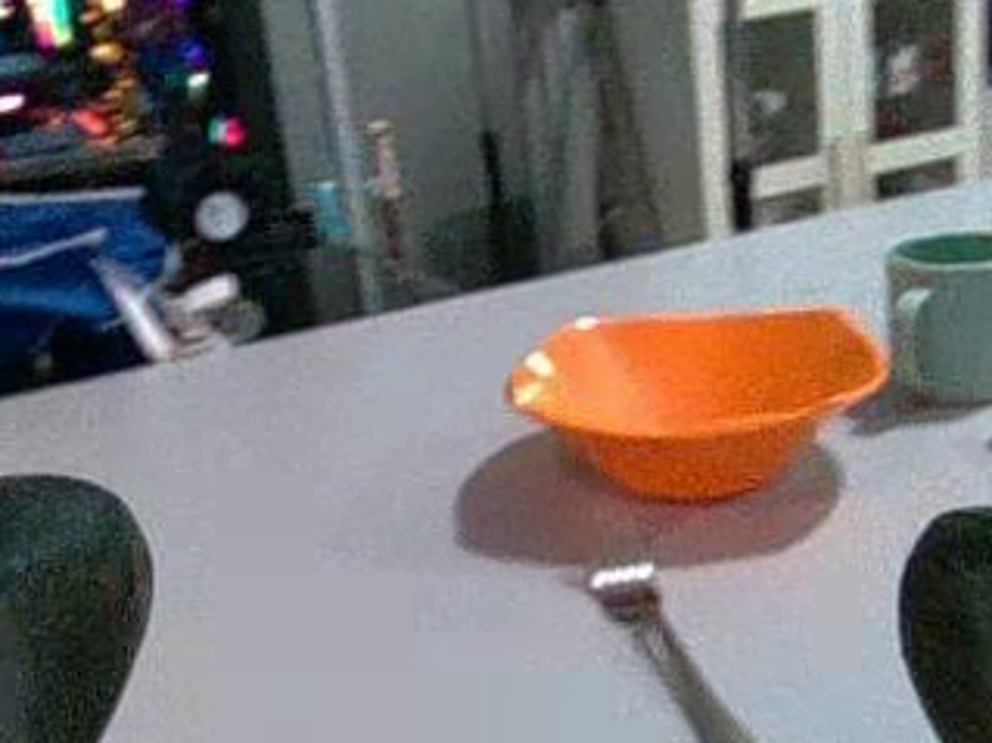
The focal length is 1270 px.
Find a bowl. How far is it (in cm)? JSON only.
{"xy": [679, 405], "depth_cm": 68.3}
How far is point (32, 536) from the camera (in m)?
0.086
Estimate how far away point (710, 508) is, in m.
0.592
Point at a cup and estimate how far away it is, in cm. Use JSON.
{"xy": [962, 284], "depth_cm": 64.5}
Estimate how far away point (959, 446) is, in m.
0.616
